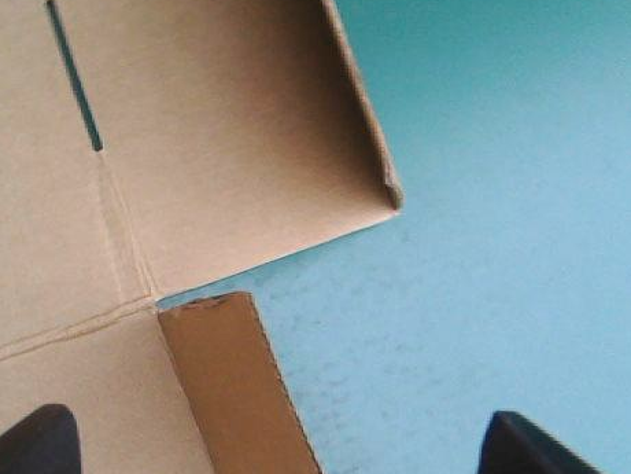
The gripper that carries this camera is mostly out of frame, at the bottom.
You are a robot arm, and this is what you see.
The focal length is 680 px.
Work out how far left or right the box at pixel (65, 154) is from the claw. Give it in centimeters.
8.3 left
How far is the box at pixel (65, 154) from where the picture was taken in centimeters?
26.5
